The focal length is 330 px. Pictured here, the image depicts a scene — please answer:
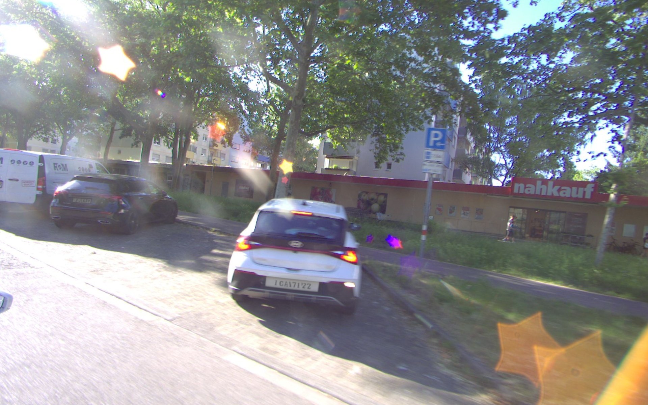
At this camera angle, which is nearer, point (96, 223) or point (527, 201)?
point (96, 223)

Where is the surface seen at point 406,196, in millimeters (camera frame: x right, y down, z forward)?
(7420, -1339, 30501)

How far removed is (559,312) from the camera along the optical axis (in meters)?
5.19

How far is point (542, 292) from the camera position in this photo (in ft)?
21.9

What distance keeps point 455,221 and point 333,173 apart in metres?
13.3

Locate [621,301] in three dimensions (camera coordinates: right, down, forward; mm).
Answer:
(5862, 1720, 6585)

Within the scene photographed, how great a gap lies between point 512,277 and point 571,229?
2129 cm

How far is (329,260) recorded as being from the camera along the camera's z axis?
4.20m

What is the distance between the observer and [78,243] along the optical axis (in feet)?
23.6

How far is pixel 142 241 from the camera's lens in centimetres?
809

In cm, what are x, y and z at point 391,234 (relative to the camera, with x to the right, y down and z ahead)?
(271, 88, 1365)

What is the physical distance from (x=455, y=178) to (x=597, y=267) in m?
37.3

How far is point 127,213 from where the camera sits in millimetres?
8309

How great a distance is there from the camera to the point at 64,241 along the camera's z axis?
7.27m

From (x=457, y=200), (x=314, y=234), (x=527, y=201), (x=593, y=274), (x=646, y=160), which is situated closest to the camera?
(x=314, y=234)

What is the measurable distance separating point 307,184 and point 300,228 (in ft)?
103

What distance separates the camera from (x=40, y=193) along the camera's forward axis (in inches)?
361

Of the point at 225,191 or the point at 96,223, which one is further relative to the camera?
the point at 225,191

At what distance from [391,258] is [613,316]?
456 centimetres

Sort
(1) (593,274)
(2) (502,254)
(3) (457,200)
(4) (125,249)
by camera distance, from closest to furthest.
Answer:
(4) (125,249), (1) (593,274), (2) (502,254), (3) (457,200)

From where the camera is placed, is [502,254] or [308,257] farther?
[502,254]

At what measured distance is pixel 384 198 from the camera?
31467 mm

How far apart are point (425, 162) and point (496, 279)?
3151 mm
